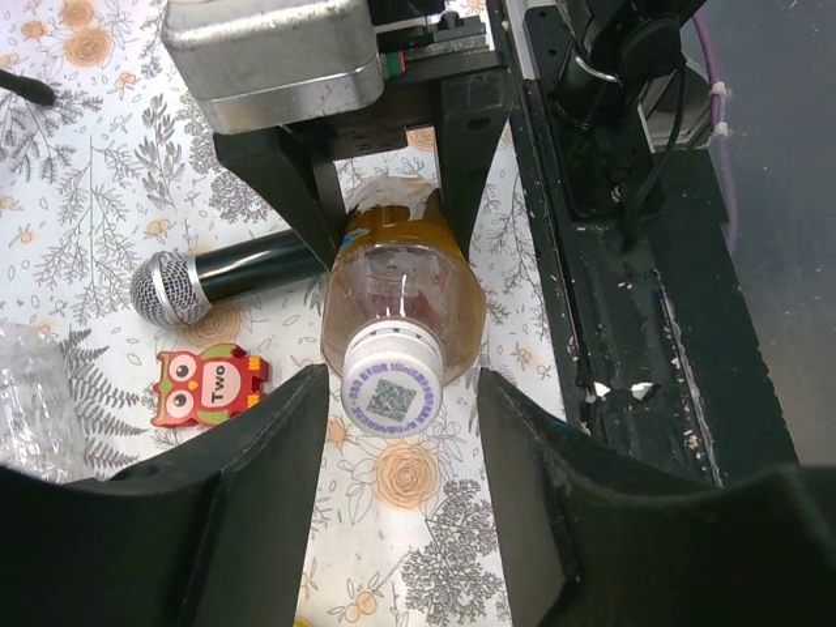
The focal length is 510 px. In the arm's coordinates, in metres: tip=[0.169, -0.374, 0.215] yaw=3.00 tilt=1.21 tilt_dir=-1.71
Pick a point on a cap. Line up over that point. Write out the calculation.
Cap: pixel (393, 366)
Spot straight below the gripper: (403, 380)
Offset right in the image ≈ -0.002 m
Offset up in the image ≈ 0.002 m
Image right, in the arm's axes = (cos(yaw), sin(yaw)) = (cos(3.00), sin(3.00)) = (-0.990, 0.141)
Image up, in the arm's axes = (-sin(yaw), cos(yaw)) = (-0.141, -0.990)
Move = offset right × image right + offset up × image up = -0.002 × (-0.990, 0.141) + 0.002 × (-0.141, -0.990) = (0.002, -0.002) m
Target = tip + move = (0.169, -0.374) + (0.002, -0.002) = (0.171, -0.376) m
Distance to move = √(0.002² + (-0.002)²) = 0.003 m
Lined up to begin with (within 0.02 m)? 0.003 < 0.02, so yes
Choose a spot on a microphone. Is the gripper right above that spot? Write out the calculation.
Microphone: pixel (175, 288)
Spot straight below the gripper: (403, 380)
Offset right in the image ≈ -0.146 m
Offset up in the image ≈ 0.089 m
Image right, in the arm's axes = (cos(yaw), sin(yaw)) = (cos(3.00), sin(3.00)) = (-0.990, 0.141)
Image up, in the arm's axes = (-sin(yaw), cos(yaw)) = (-0.141, -0.990)
Move = offset right × image right + offset up × image up = -0.146 × (-0.990, 0.141) + 0.089 × (-0.141, -0.990) = (0.132, -0.109) m
Target = tip + move = (0.169, -0.374) + (0.132, -0.109) = (0.301, -0.483) m
Distance to move = √(0.132² + (-0.109)²) = 0.171 m
Lined up (within 0.02 m)? 0.171 ≥ 0.02, so no
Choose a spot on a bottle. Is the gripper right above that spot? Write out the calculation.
Bottle: pixel (405, 301)
Spot straight below the gripper: (403, 380)
Offset right in the image ≈ 0.000 m
Offset up in the image ≈ 0.027 m
Image right, in the arm's axes = (cos(yaw), sin(yaw)) = (cos(3.00), sin(3.00)) = (-0.990, 0.141)
Image up, in the arm's axes = (-sin(yaw), cos(yaw)) = (-0.141, -0.990)
Move = offset right × image right + offset up × image up = 0.000 × (-0.990, 0.141) + 0.027 × (-0.141, -0.990) = (-0.004, -0.027) m
Target = tip + move = (0.169, -0.374) + (-0.004, -0.027) = (0.165, -0.401) m
Distance to move = √((-0.004)² + (-0.027)²) = 0.027 m
Lined up (within 0.02 m)? 0.027 ≥ 0.02, so no
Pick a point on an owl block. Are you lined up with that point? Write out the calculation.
Owl block: pixel (204, 388)
Spot straight below the gripper: (403, 380)
Offset right in the image ≈ -0.132 m
Offset up in the image ≈ 0.033 m
Image right, in the arm's axes = (cos(yaw), sin(yaw)) = (cos(3.00), sin(3.00)) = (-0.990, 0.141)
Image up, in the arm's axes = (-sin(yaw), cos(yaw)) = (-0.141, -0.990)
Move = offset right × image right + offset up × image up = -0.132 × (-0.990, 0.141) + 0.033 × (-0.141, -0.990) = (0.126, -0.051) m
Target = tip + move = (0.169, -0.374) + (0.126, -0.051) = (0.295, -0.425) m
Distance to move = √(0.126² + (-0.051)²) = 0.136 m
Lined up (within 0.02 m)? 0.136 ≥ 0.02, so no
